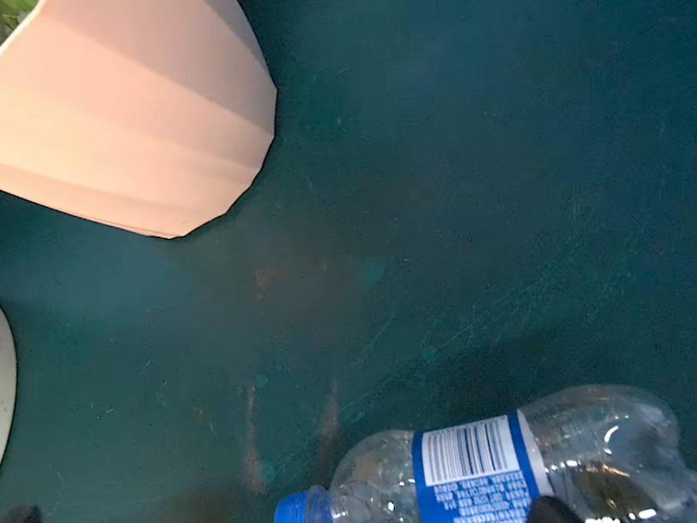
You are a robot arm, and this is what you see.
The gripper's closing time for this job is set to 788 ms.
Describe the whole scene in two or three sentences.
A clear plastic bottle with a blue cap and a blue and white label lies on its side on a scuffed dark green surface. A pale pink faceted pot with a bit of greenery showing is at the upper left. Part of a pale rounded object shows at the left edge.
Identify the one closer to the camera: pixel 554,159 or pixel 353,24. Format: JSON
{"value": "pixel 554,159"}
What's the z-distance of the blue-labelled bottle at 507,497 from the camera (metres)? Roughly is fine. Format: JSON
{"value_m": 0.19}
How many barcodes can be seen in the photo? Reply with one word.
One
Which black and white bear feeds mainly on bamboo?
The giant panda
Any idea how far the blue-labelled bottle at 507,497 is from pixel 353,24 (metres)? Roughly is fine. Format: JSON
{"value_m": 0.29}
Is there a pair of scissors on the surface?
No, there isn't.
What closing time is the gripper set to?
788 ms
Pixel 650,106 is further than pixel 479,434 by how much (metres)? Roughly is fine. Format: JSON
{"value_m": 0.07}
